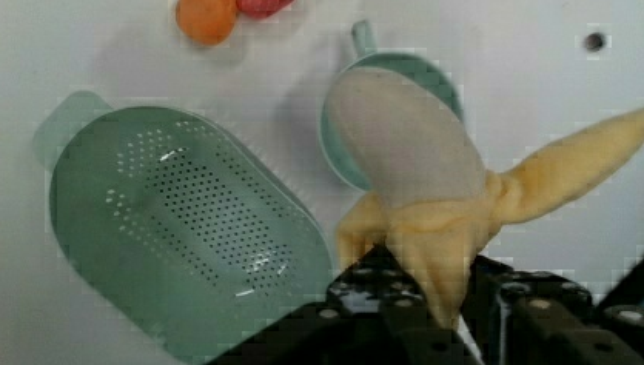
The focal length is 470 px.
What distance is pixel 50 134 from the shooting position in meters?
0.471

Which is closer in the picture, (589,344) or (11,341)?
(589,344)

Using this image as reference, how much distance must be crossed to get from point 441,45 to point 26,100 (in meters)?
0.418

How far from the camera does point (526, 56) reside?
490mm

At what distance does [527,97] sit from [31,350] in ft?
1.817

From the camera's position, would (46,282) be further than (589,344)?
Yes

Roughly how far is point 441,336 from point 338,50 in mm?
427

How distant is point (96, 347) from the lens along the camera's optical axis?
1.541 feet

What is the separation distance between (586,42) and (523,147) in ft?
0.425

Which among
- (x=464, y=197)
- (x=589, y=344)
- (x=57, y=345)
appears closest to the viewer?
(x=589, y=344)

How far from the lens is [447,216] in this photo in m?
0.171

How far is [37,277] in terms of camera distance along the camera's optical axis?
473mm

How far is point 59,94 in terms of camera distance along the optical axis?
0.470 m

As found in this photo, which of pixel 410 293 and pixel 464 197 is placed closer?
pixel 410 293

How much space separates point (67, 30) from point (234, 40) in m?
0.163

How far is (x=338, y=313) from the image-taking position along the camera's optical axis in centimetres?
11.0

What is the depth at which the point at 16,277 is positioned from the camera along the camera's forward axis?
47.3cm

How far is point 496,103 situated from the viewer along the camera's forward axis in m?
0.487

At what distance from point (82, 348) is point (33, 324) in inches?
2.15

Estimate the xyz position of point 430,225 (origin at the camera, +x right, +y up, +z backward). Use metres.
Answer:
(0.039, -0.015, -0.170)

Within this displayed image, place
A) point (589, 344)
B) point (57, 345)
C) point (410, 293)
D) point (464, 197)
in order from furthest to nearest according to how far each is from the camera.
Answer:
point (57, 345) > point (464, 197) > point (410, 293) > point (589, 344)

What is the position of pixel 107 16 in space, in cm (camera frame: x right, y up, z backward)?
(-21.1, 16.4, -47.0)

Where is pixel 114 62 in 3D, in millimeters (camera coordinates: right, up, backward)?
(-204, 118, -471)
